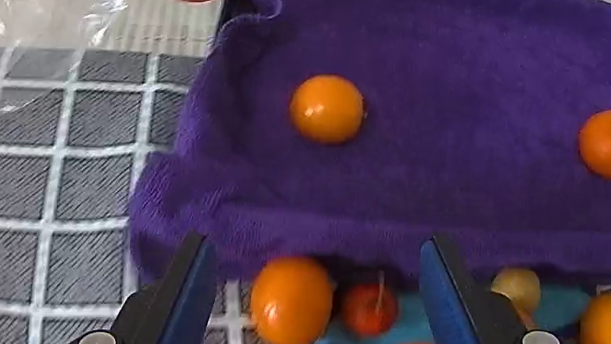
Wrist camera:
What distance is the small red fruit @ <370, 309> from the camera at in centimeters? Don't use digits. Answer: nineteen centimetres
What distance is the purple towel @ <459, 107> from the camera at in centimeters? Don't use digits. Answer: twenty-eight centimetres
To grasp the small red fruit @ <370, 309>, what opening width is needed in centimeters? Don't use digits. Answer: two centimetres
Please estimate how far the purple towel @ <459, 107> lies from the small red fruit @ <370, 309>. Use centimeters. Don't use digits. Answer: fourteen centimetres
